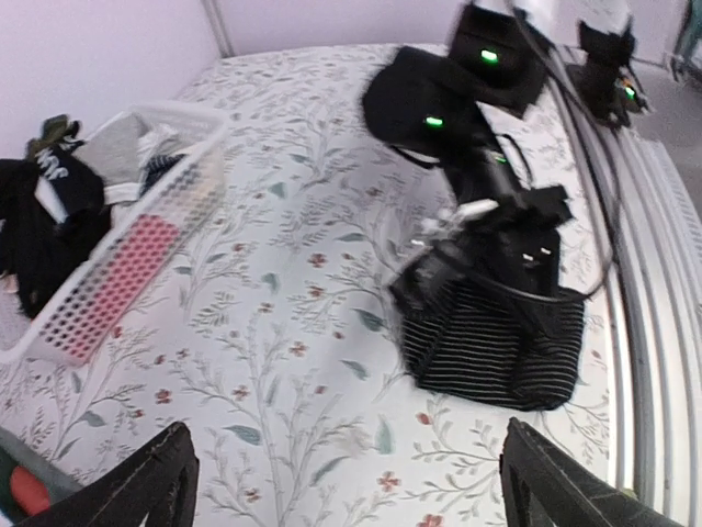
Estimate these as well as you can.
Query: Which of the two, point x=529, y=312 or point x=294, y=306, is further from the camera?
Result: Point x=294, y=306
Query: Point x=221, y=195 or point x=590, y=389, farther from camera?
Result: Point x=221, y=195
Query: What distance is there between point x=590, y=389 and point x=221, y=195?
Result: About 42.8 centimetres
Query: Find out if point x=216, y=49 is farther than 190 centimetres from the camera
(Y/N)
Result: N
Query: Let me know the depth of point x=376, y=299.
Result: About 32.7 centimetres
